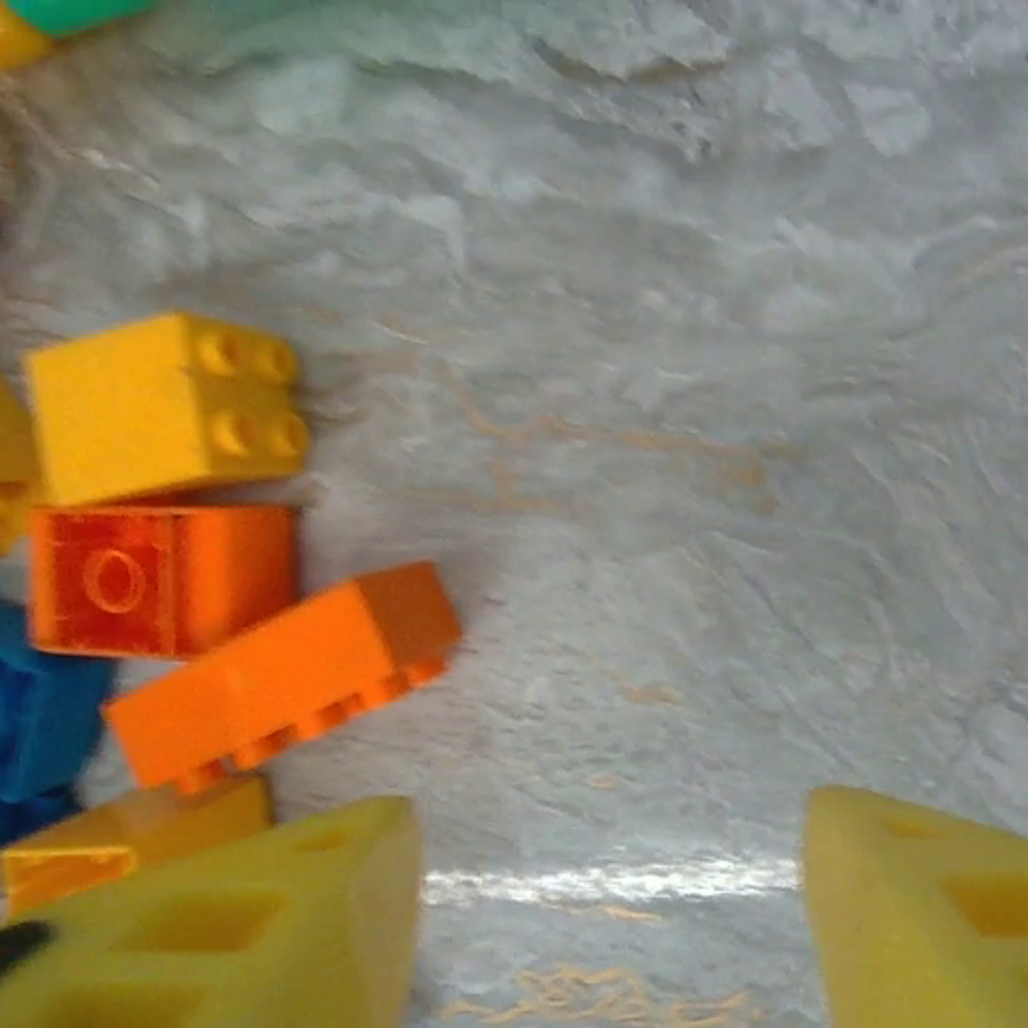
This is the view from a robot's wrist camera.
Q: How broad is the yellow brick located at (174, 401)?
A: 0.033m.
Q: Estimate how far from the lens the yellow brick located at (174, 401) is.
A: 0.158m.
